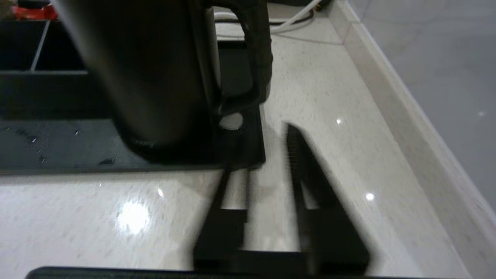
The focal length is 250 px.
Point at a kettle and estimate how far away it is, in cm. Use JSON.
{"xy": [145, 40], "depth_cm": 16.9}
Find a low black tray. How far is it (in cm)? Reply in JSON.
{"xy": [61, 138], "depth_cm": 30.0}
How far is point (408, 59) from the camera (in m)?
0.32
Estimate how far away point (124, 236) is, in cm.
24.1
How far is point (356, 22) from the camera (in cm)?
42.2
